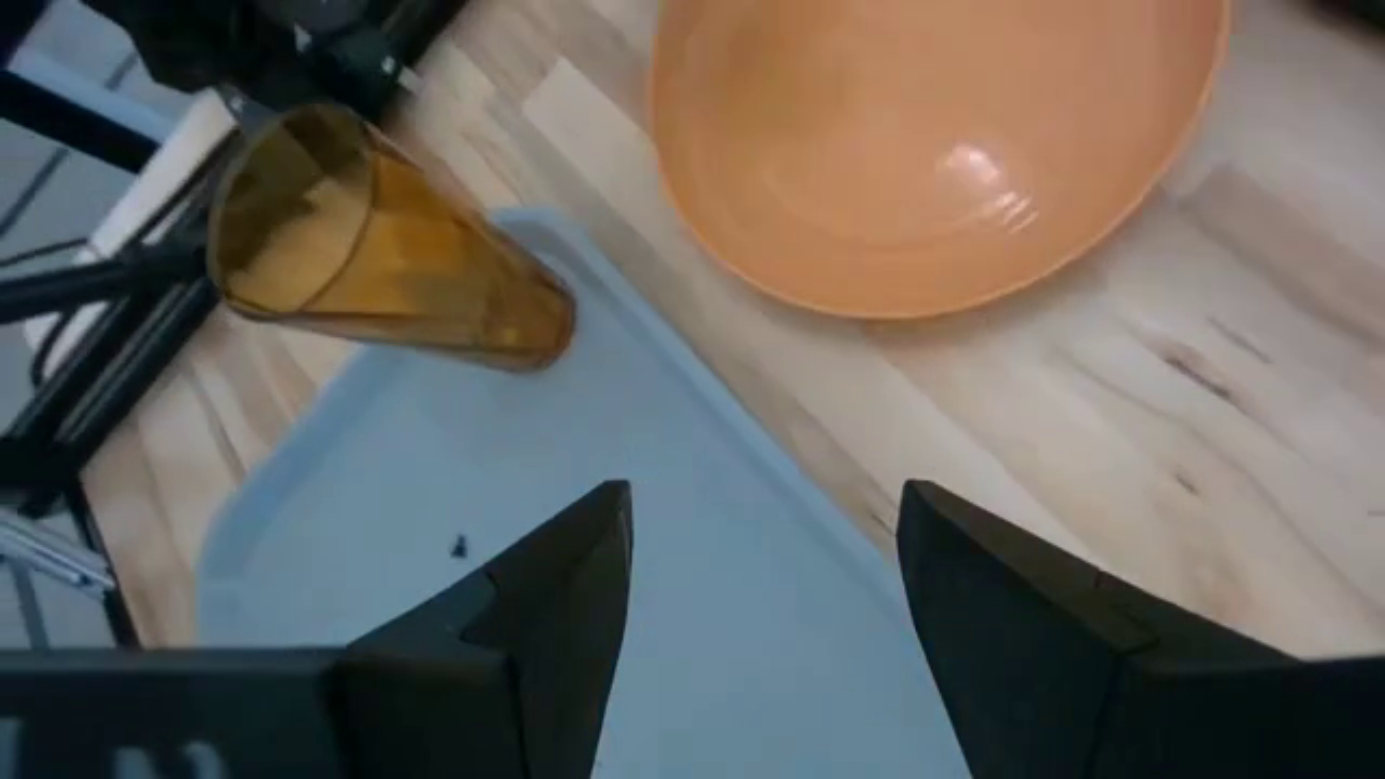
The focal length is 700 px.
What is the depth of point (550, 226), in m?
0.40
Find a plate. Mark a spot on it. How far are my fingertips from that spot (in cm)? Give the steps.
Where the fingertips would meet: pixel (764, 514), depth ≈ 10.9 cm
Plate: pixel (912, 143), depth ≈ 35.0 cm
Ahead = object depth − fingertip depth = 35.0 − 10.9 = 24.1 cm
Right of the fingertips ≈ 9.8 cm
Down from the fingertips ≈ -14.4 cm
Total distance = √(ahead² + right² + down²) = √(24.1² + 9.8² + (-14.4)²) = 29.7 cm
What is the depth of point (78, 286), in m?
0.46
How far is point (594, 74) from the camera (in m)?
0.44
